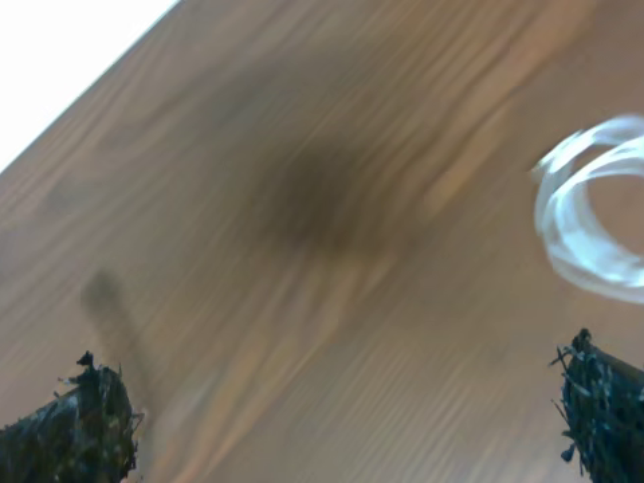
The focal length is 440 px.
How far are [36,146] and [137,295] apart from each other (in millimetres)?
206

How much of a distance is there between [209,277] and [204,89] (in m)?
0.181

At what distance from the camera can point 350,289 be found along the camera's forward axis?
310 millimetres

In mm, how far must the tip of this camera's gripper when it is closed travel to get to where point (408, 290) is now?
213

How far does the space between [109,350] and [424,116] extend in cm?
30.6

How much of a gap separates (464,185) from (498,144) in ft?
0.137

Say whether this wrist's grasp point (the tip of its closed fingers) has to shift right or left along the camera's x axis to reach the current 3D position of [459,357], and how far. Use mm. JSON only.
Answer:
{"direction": "right", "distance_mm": 87}

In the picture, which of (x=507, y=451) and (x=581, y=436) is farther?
(x=507, y=451)

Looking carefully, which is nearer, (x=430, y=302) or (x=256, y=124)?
(x=430, y=302)

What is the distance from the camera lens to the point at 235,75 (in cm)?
40.0

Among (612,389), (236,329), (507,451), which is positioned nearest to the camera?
(612,389)

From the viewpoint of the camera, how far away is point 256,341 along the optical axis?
0.314 metres

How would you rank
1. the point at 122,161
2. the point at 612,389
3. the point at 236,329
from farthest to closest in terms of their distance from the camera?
the point at 122,161 > the point at 236,329 > the point at 612,389

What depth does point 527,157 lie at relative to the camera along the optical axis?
31.0 centimetres

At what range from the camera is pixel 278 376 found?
0.992ft

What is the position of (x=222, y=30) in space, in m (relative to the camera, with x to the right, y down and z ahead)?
(-0.097, -0.205, 0.423)

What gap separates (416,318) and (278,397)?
10.8 cm

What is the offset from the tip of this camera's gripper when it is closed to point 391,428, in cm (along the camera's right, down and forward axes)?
(4.2, 8.4, 18.0)

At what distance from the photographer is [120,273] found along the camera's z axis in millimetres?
360

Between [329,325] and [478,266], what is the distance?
0.362 feet

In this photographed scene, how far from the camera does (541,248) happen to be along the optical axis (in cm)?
28.8

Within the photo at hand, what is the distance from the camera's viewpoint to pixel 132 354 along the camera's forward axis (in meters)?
0.333

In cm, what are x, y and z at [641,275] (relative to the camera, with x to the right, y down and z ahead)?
(20.3, 2.2, 26.8)

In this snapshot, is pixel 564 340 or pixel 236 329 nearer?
pixel 564 340

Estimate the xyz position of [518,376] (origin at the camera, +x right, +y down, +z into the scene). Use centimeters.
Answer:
(12.3, 8.4, 26.7)

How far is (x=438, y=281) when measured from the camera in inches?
11.71

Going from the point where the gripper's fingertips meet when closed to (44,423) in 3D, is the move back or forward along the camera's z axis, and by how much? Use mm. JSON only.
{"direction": "back", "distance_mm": 22}
